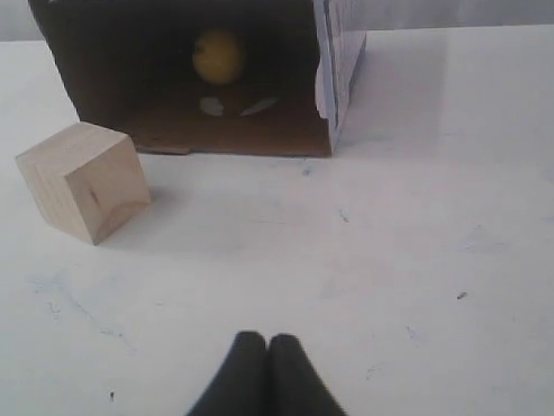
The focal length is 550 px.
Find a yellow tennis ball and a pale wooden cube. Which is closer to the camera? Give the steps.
Yellow tennis ball: at (219, 54), depth ≈ 57.0 cm
Pale wooden cube: at (84, 178), depth ≈ 38.7 cm
Depths: 38.7 < 57.0
Closer to the camera: pale wooden cube
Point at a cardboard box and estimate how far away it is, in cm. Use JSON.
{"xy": [119, 38], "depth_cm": 54.3}
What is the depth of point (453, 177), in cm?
41.9
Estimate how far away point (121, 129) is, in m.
0.544
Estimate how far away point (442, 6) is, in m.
0.702
